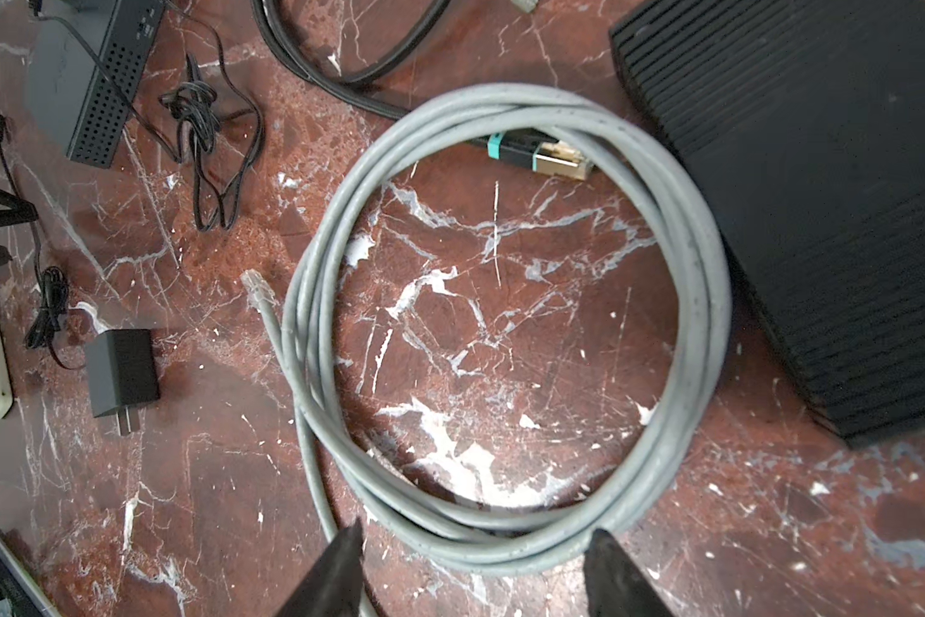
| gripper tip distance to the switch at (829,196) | 130 mm. |
